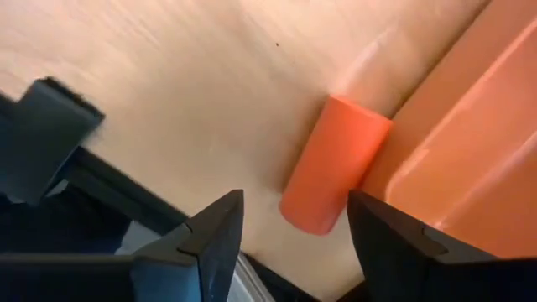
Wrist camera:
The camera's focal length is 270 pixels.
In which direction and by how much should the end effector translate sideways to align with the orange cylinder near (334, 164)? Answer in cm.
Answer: Something like 1.6 cm to the right.
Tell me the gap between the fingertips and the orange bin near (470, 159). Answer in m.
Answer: approx 0.106 m
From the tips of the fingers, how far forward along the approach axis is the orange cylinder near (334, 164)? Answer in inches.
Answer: Something like 0.4 in.
